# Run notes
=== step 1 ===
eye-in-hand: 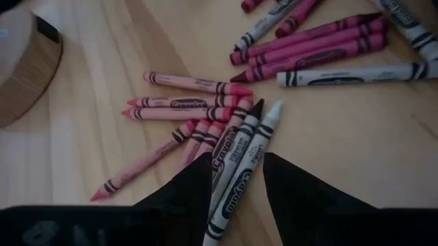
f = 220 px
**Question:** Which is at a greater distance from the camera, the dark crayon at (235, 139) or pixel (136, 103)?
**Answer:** pixel (136, 103)

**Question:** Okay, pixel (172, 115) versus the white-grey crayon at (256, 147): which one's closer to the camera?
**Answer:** white-grey crayon at (256, 147)

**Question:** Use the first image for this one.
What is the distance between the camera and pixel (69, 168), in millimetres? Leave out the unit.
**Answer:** 181

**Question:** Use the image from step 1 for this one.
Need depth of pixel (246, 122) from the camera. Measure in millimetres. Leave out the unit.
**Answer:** 133

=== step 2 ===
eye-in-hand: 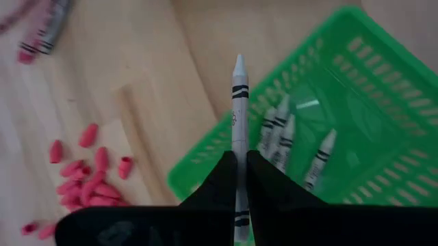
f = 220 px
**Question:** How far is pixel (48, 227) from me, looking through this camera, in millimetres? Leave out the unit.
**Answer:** 245

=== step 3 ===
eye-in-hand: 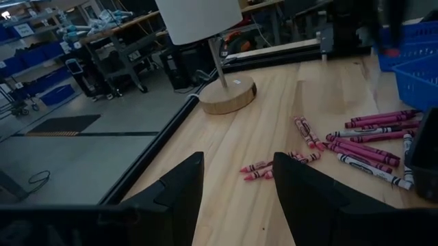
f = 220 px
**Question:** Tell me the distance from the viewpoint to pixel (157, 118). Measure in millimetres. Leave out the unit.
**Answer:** 2625

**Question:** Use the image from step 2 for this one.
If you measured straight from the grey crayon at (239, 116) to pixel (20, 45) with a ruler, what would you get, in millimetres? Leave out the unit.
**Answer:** 297

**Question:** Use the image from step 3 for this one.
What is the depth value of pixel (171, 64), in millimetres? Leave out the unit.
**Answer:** 3105

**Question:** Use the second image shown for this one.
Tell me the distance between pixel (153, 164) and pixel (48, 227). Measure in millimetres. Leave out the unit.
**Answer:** 151

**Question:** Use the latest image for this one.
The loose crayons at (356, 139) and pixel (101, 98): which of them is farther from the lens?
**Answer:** pixel (101, 98)

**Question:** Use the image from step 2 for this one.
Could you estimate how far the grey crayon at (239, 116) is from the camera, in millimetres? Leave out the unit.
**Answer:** 102

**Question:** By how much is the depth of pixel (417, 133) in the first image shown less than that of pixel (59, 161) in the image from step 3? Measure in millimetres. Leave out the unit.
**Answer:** 2410

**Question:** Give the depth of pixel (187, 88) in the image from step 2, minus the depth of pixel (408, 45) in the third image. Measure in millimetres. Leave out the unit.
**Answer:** -192

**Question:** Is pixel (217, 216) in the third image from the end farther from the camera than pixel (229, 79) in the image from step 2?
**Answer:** no

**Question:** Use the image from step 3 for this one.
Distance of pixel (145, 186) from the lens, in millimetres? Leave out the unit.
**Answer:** 376

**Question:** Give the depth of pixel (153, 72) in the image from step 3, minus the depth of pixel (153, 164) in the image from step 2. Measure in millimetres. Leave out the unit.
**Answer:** 4281

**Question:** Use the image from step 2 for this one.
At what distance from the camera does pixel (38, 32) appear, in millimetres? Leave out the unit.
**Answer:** 243

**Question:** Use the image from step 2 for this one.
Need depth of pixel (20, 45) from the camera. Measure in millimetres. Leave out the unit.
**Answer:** 254

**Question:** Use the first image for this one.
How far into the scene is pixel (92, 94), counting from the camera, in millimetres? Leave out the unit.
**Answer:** 205

